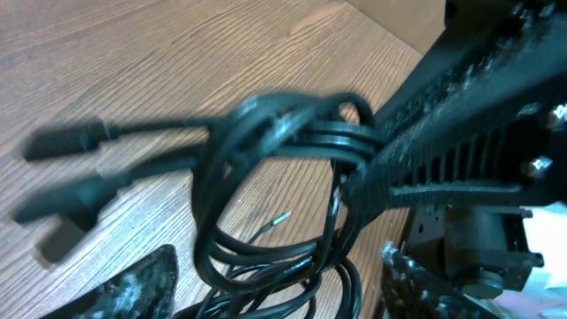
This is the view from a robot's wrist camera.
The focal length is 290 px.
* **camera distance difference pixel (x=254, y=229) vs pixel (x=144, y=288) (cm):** 29.6
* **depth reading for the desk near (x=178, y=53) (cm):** 47.5
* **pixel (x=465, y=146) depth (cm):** 9.0
